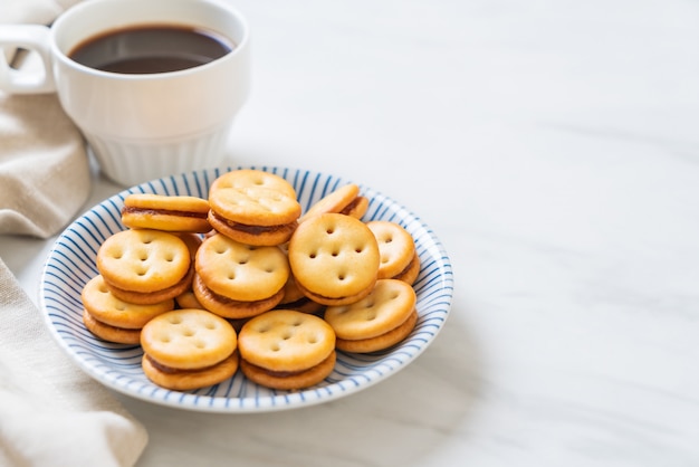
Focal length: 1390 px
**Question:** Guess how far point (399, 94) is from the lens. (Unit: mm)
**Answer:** Its depth is about 776 millimetres.

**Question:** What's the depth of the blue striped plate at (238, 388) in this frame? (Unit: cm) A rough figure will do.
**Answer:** Roughly 54 centimetres from the viewpoint.

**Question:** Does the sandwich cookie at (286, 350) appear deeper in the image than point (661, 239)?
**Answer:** no

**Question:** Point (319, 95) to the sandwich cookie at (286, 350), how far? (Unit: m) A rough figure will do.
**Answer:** 0.27 metres

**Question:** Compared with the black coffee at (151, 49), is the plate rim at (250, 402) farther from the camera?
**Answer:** no

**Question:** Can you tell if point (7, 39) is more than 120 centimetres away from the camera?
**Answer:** no

